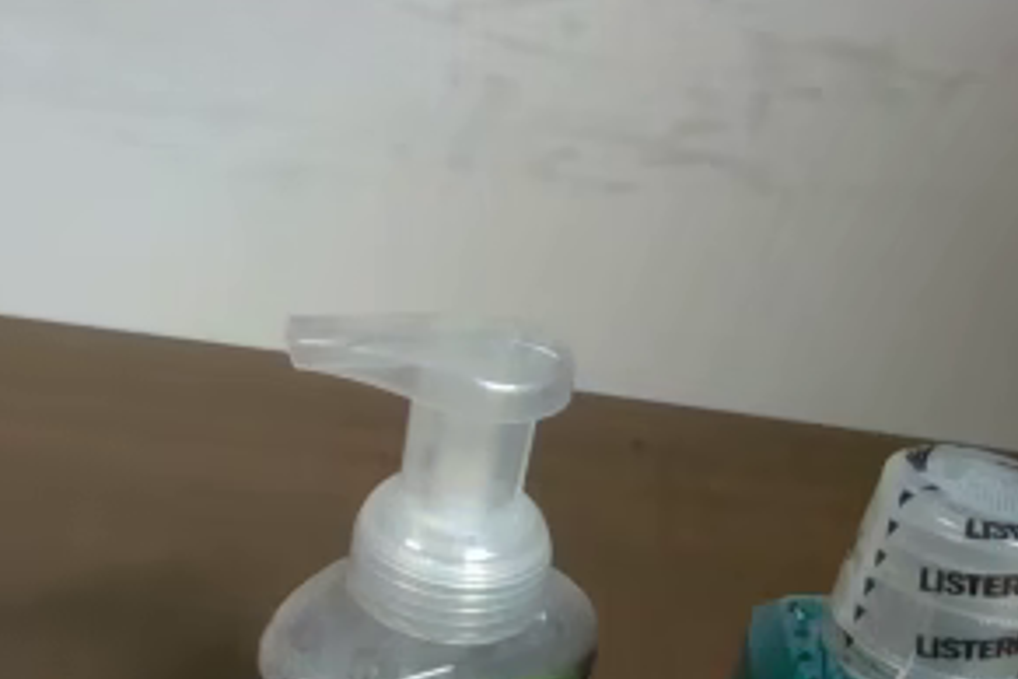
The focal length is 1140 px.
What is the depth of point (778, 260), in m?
0.586
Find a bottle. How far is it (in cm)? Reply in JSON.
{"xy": [425, 649], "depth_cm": 23.2}
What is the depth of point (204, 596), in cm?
41.8
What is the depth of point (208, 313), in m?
0.620
